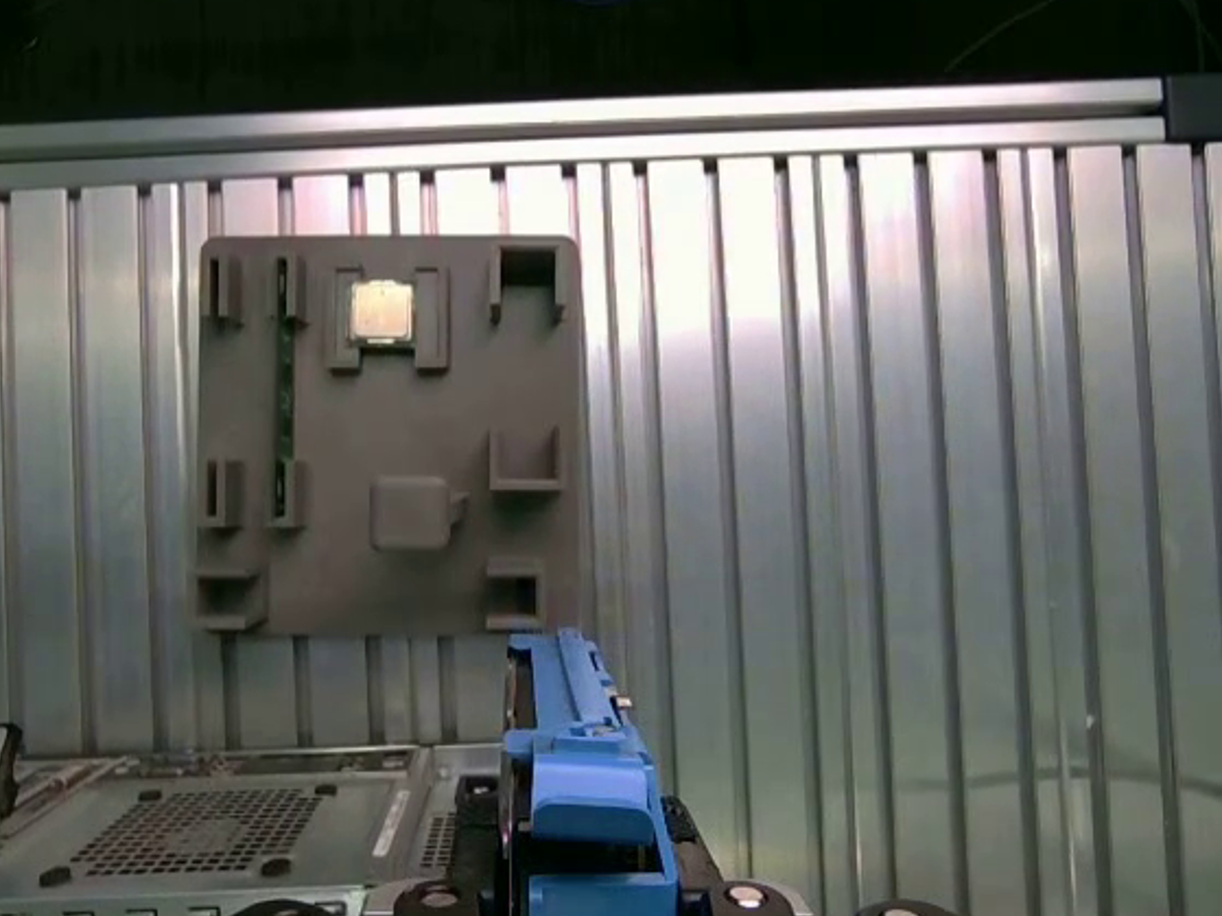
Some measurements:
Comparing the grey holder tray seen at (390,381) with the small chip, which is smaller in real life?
small chip
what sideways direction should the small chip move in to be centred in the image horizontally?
right
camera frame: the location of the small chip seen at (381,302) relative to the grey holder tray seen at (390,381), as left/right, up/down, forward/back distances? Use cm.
left by 0.3, up by 4.1, back by 0.9
